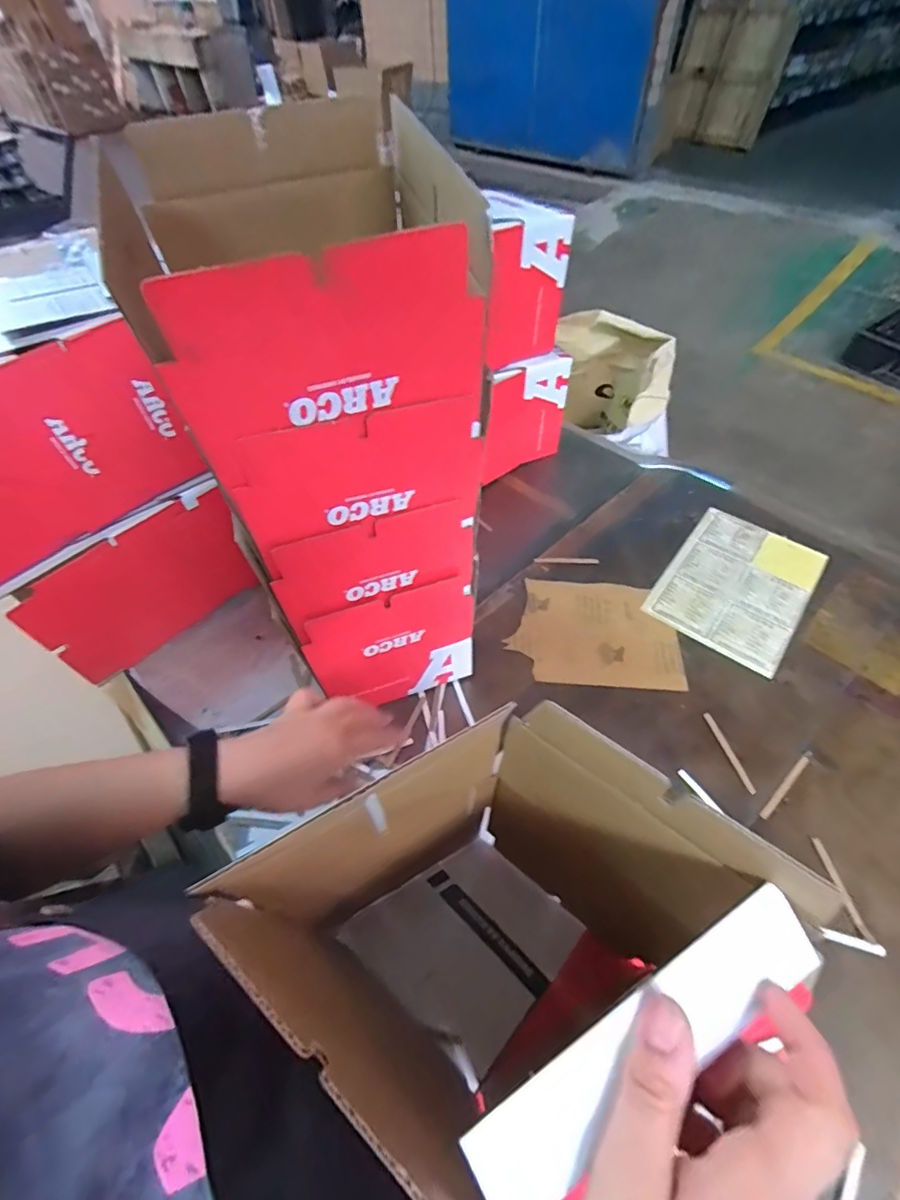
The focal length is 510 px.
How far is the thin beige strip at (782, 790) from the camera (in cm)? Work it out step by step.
Opposite edges: (810, 752), (761, 820)
Real size ≈ 9.2 cm
Size in the image = sqrt((810 - 761)^2 + (820 - 752)^2) = 84 px
Distance = focal length * real size / size in the image = 510 * 9.2 / 84 = 55.9 cm
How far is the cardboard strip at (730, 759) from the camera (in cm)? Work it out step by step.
Opposite edges: (704, 712), (754, 795)
Real size ≈ 11.2 cm
Size in the image = sqrt((754 - 704)^2 + (795 - 712)^2) = 97 px
Distance = focal length * real size / size in the image = 510 * 11.2 / 97 = 58.9 cm
